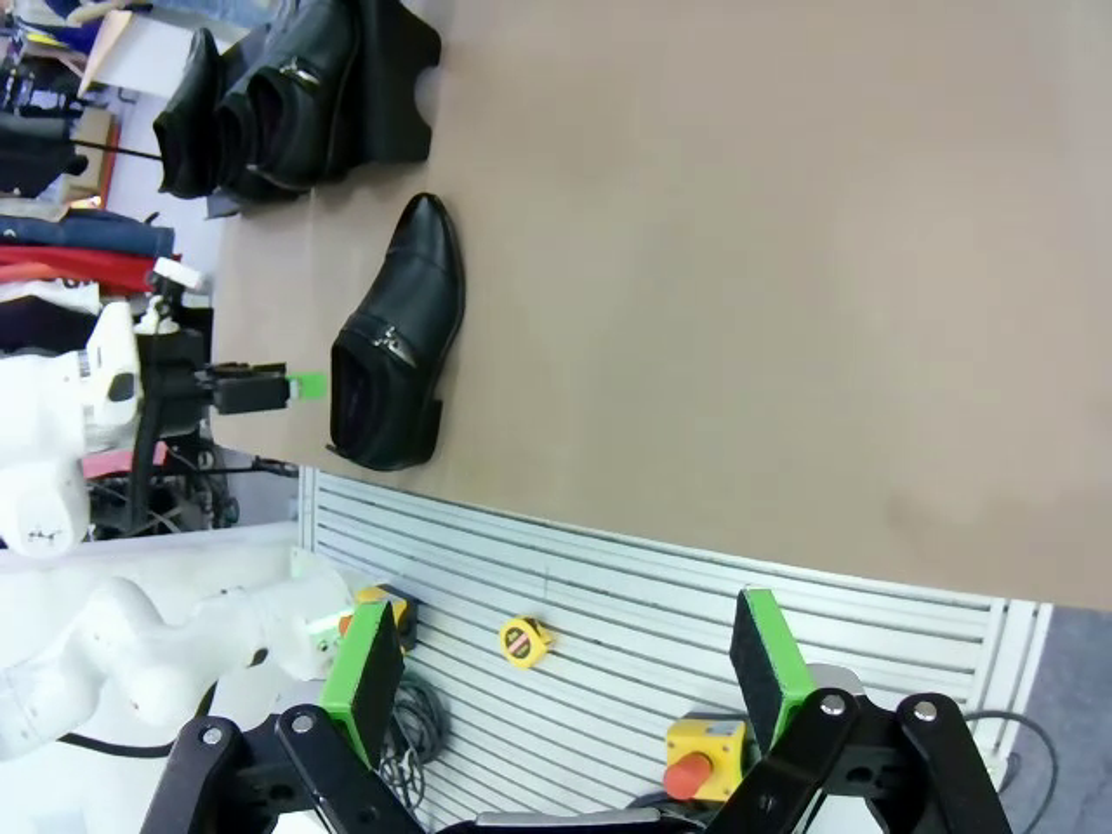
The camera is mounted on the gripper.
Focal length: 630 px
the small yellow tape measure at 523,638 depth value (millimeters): 715
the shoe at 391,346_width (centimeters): 9.9
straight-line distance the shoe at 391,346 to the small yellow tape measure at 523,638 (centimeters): 37.7
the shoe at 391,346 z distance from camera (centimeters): 55.0
